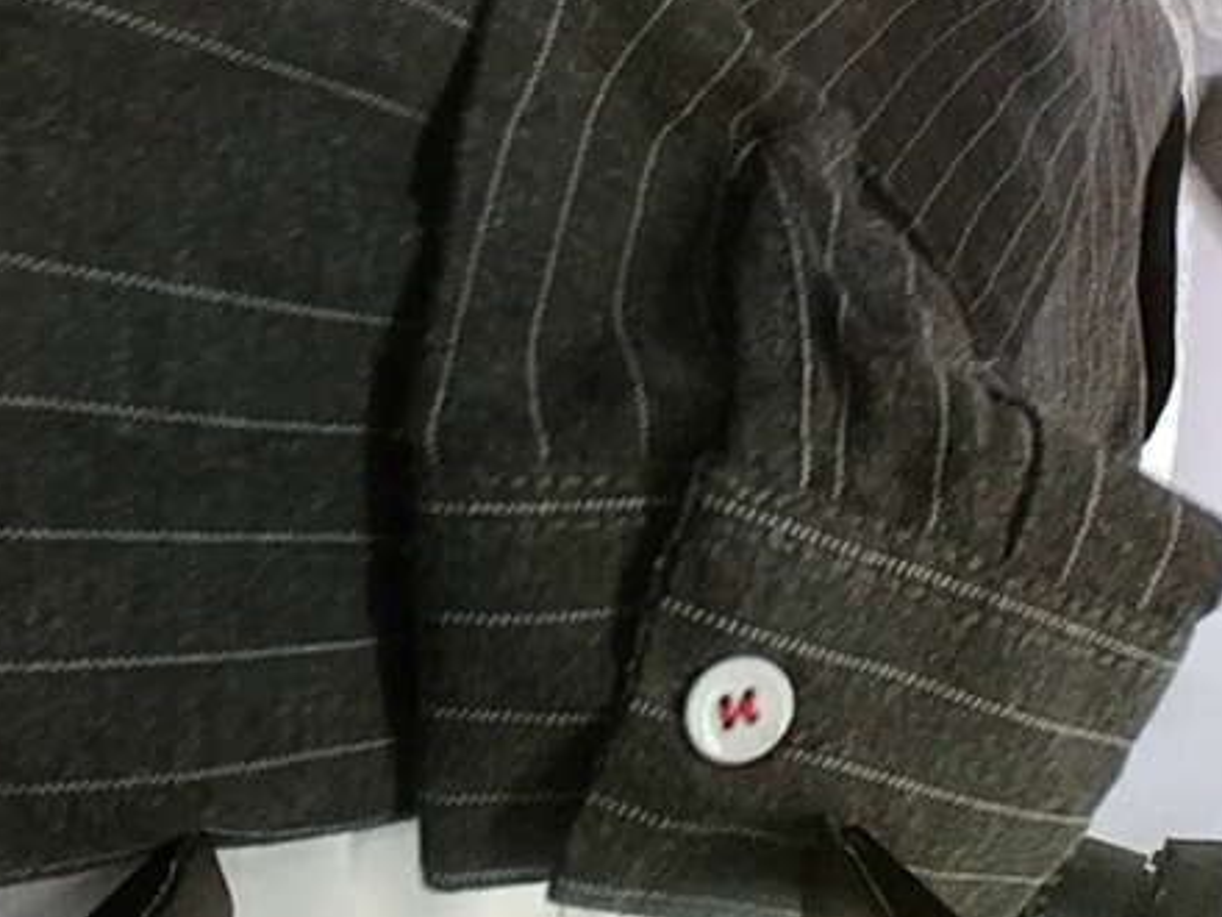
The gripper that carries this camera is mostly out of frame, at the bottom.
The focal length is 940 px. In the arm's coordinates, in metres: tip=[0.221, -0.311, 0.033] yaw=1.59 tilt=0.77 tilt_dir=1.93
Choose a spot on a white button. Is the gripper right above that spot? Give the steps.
White button: at (734, 712)
Where the gripper would land: (450, 845)
Error right in the picture ≈ 0.024 m
Error up in the picture ≈ 0.017 m
Picture right, in the arm's axes = (cos(yaw), sin(yaw)) = (cos(1.59), sin(1.59)) = (-0.019, 1.000)
Picture up, in the arm's axes = (-sin(yaw), cos(yaw)) = (-1.000, -0.019)
Move = error right · picture right + error up · picture up = 0.024 · (-0.019, 1.000) + 0.017 · (-1.000, -0.019) = (-0.017, 0.024) m
Goal = tip + move = (0.221, -0.311) + (-0.017, 0.024) = (0.204, -0.287) m
Length of the move = √((-0.017)² + 0.024²) = 0.029 m
Lined up (within 0.02 m)? 0.029 ≥ 0.02, so no
